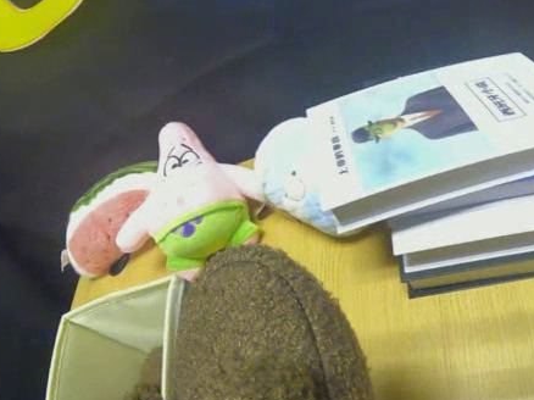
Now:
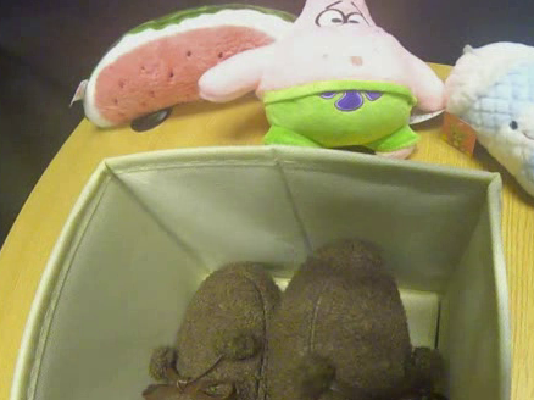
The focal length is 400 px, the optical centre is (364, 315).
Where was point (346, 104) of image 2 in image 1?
[187, 232]
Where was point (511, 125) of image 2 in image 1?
[285, 196]
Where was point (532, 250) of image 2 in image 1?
[344, 277]
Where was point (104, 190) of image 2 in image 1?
[67, 334]
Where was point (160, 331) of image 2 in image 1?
[122, 392]
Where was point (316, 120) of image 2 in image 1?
[180, 247]
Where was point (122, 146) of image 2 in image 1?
[107, 286]
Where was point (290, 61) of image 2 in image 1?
[152, 213]
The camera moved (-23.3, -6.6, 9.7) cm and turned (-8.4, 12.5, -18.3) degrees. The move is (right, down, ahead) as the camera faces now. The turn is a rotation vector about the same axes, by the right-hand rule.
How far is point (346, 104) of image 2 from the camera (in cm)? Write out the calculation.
Same point in image 1: (187, 232)
Lens distortion: too large to triangulate
Depth by eye ≈ 27.0 cm
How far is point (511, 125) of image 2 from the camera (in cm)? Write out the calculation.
Same point in image 1: (285, 196)
Lens distortion: too large to triangulate
Depth by eye ≈ 27.7 cm
